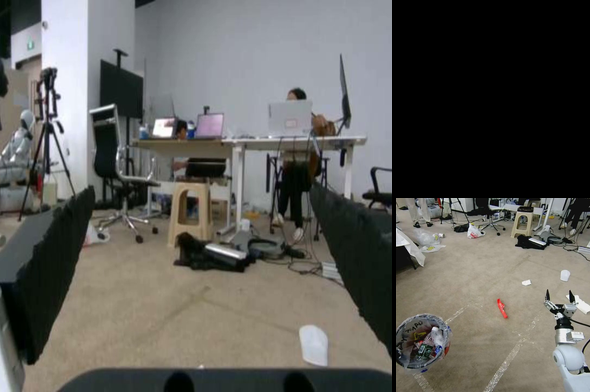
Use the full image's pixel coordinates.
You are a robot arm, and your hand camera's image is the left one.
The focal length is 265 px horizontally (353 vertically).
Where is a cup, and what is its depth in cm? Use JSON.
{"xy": [314, 344], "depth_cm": 104.3}
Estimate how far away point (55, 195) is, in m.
3.893
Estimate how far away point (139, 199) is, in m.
4.294
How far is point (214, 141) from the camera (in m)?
2.668
